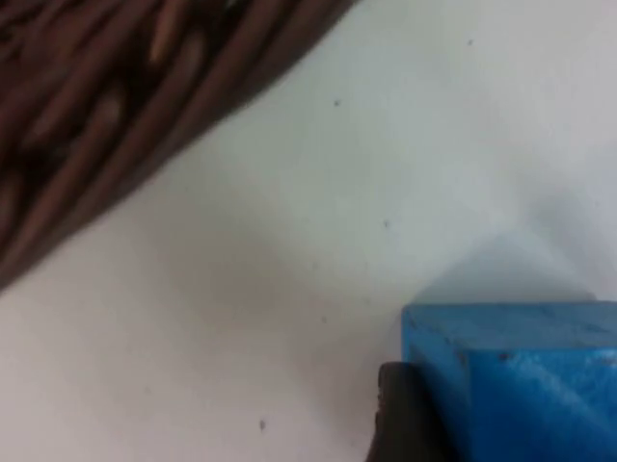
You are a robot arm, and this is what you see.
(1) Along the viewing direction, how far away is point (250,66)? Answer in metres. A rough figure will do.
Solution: Seen from the camera, point (250,66) lies at a depth of 0.13 meters.
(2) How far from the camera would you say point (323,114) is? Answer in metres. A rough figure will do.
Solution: The z-distance from the camera to point (323,114) is 0.13 meters.
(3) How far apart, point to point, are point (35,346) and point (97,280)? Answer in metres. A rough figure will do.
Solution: A string stretched from point (35,346) to point (97,280) would measure 0.02 meters.
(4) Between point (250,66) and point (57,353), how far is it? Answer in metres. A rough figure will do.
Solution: From point (57,353) to point (250,66) it is 0.07 meters.
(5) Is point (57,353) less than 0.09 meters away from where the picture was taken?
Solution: no
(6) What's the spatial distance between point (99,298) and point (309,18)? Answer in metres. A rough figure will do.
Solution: The vector from point (99,298) to point (309,18) has a length of 0.07 meters.
